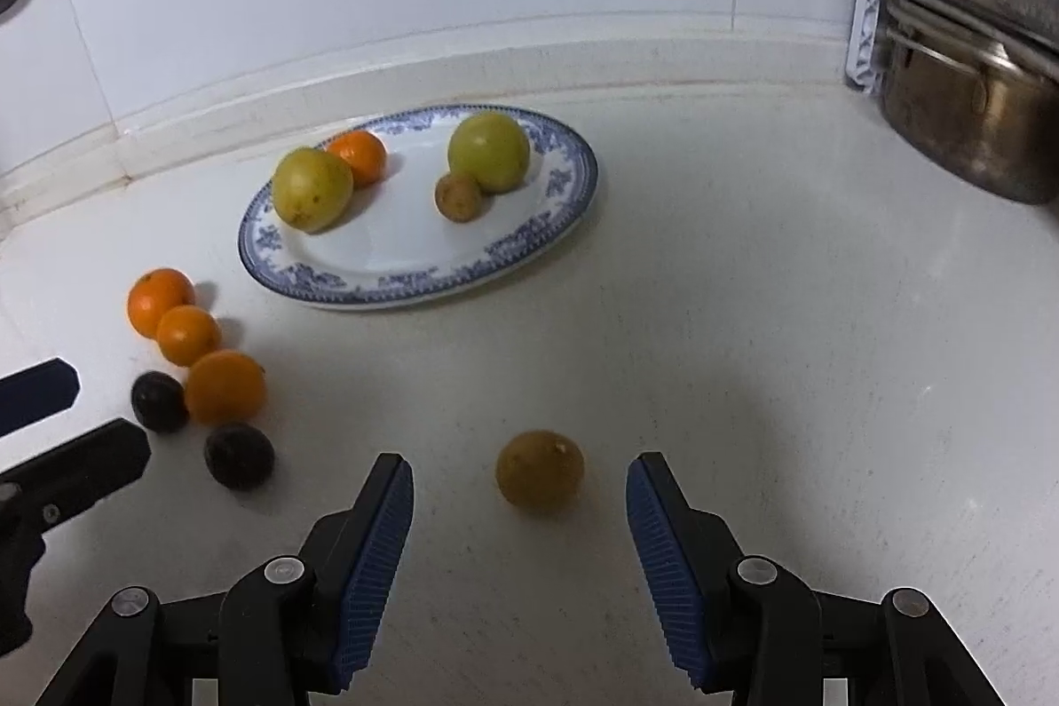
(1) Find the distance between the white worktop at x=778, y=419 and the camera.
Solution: 0.191 m
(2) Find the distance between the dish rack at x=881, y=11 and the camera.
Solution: 0.344 m
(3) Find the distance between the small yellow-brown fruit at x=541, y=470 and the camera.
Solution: 0.163 m
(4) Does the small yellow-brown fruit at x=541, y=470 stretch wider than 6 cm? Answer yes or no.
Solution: no
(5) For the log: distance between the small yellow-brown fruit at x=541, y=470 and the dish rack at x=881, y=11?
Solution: 0.476 m
